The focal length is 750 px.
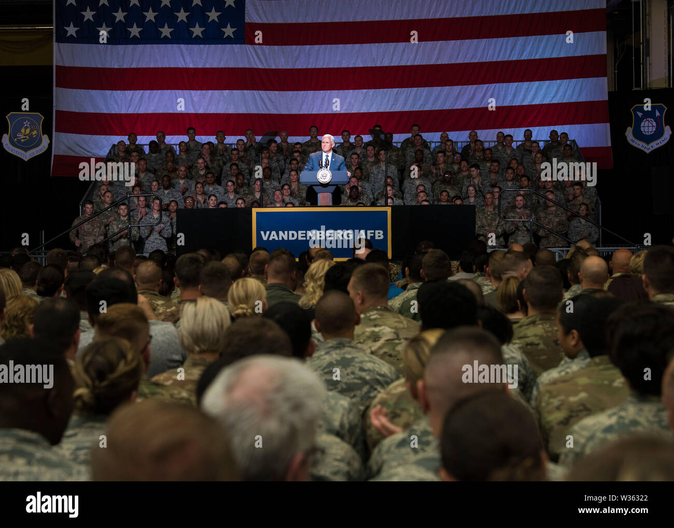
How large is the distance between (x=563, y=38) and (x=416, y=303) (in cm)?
1108

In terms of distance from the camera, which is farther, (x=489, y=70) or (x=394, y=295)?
(x=489, y=70)

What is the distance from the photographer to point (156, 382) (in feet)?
9.87

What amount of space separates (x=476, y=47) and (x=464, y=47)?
232 mm

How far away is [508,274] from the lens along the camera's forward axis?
588cm

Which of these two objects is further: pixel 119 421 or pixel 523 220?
pixel 523 220

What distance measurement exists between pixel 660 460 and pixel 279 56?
48.2ft

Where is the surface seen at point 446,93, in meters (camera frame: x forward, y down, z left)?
(14.80, -3.35, -2.16)

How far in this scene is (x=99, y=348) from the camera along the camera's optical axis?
2379 mm

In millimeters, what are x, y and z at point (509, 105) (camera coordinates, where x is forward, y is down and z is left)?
(14742, -3106, -3380)

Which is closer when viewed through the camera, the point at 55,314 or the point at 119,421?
the point at 119,421

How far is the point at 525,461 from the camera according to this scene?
1458 mm

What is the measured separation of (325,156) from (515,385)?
775 centimetres

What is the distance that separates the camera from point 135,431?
1.26 meters

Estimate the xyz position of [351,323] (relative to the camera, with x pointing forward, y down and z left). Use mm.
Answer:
(3502, 276, -69)

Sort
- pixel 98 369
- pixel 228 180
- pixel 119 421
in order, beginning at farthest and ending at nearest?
pixel 228 180 > pixel 98 369 > pixel 119 421

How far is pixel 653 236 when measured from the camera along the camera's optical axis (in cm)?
1562

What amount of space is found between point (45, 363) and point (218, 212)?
8209mm

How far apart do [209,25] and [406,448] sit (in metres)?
13.9

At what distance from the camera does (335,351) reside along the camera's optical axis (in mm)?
3361

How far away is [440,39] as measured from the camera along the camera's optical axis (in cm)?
1474

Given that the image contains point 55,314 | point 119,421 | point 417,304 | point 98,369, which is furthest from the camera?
point 417,304

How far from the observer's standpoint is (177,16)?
1495 cm
